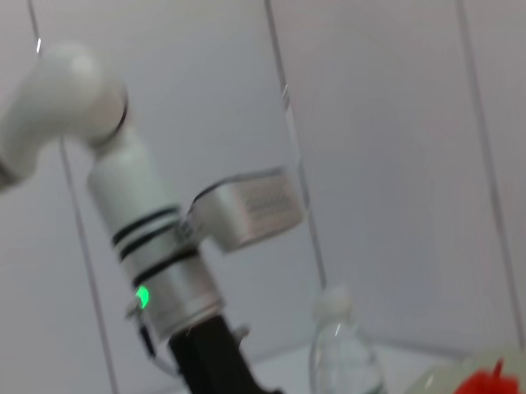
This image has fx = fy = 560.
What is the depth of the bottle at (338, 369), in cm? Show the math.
Actual size: about 5.6 cm
Edge pixels: (309, 375), (379, 363)
Size in the image = sqrt((379 - 309)^2 + (375 - 363)^2) = 71 px
Distance = focal length * actual size / size in the image = 560 * 5.6 / 71 = 44.2 cm
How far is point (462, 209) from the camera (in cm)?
71.2
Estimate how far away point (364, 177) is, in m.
0.875
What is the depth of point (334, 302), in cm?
44.5
